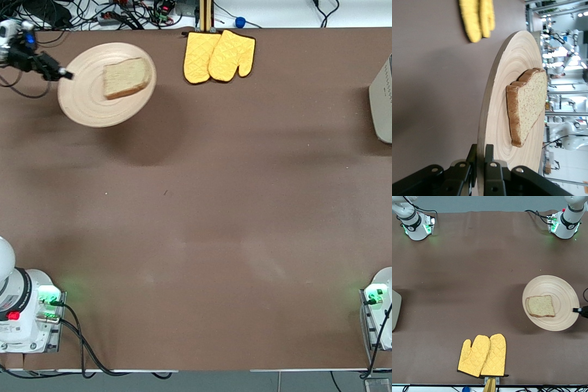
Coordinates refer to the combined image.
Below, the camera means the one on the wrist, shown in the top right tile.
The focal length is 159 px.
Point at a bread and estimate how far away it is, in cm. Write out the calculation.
Pixel: (527, 102)
Endpoints: (526, 70), (526, 138)
Apparent size = 138 - 70 = 68 px
True size: about 12.2 cm
Depth = focal length * true size / apparent size = 159 * 12.2 / 68 = 28.5 cm
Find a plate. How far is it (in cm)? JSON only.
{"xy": [511, 65], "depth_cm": 22.6}
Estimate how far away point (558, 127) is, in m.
1.16
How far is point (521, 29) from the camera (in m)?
1.32
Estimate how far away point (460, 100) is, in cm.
43.3
